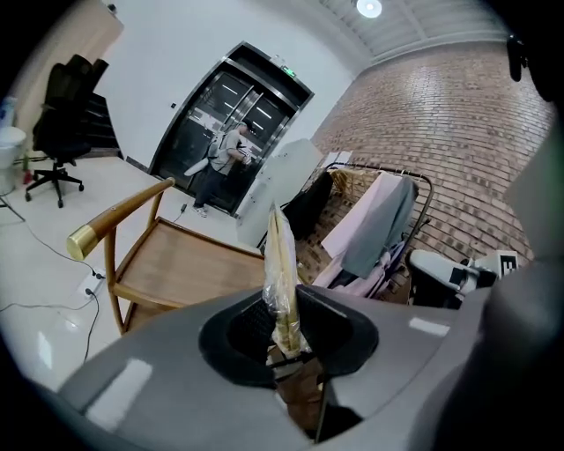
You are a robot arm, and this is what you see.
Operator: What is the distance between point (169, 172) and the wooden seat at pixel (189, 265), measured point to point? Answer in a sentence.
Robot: Taking depth into account, point (169, 172) and the wooden seat at pixel (189, 265) are 280 centimeters apart.
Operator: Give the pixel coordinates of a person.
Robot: (221, 159)
